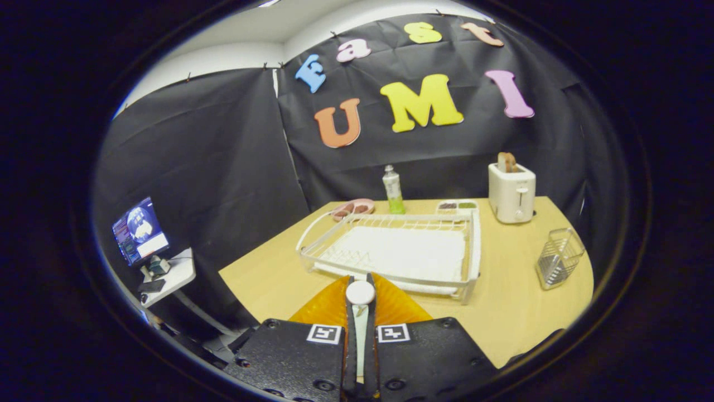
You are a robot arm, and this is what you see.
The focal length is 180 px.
- point (336, 185) / point (318, 302) distance (cm): 98.9
- point (336, 185) depth estimate (cm): 105.6
- far object point (375, 207) vs point (435, 273): point (375, 207)
- lens-to-point (274, 127) distance (cm): 91.4
- depth reading for point (318, 302) (cm): 9.8
- dist point (307, 147) to point (358, 144) (cm): 34.0
- point (435, 273) to point (274, 127) straight line (cm): 116.0
- point (358, 144) z distance from camera (cm): 91.0
